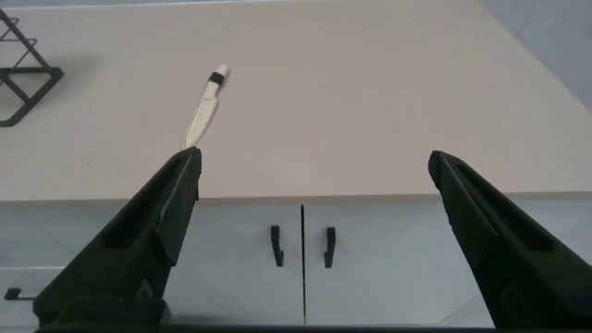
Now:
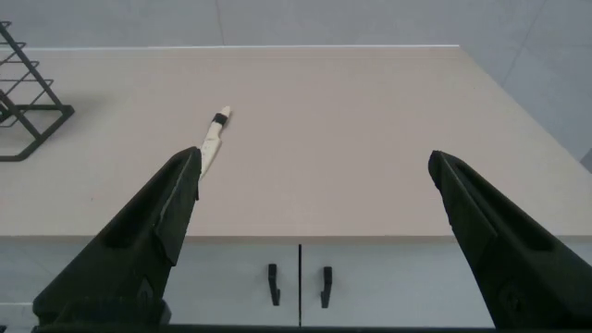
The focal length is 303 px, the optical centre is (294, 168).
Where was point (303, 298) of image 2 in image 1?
[307, 258]
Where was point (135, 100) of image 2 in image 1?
[127, 60]
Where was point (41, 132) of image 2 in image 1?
[30, 96]
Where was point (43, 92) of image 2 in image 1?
[28, 53]
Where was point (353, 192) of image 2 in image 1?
[357, 152]
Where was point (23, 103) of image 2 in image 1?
[7, 65]
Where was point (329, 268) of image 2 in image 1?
[333, 229]
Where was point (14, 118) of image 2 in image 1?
[0, 81]
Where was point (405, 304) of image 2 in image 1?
[408, 263]
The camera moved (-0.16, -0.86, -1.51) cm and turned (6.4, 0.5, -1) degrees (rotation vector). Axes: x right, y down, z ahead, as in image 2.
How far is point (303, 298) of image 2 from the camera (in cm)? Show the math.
In image 1: (307, 258)
Lens distortion: small
With the camera's turn undone = (307, 258) rotated by (-6.4, -0.5, 1) degrees = (303, 296)
Disparity in y = 296 − 298 = -2 px, too small to triangulate
Estimated depth ≈ 51.3 cm
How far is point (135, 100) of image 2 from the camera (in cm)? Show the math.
In image 1: (127, 60)
Lens distortion: small
With the camera's turn undone = (127, 60) rotated by (-6.4, -0.5, 1) degrees = (131, 94)
Disparity in y = 94 − 100 = -6 px, too small to triangulate
Estimated depth ≈ 58.3 cm
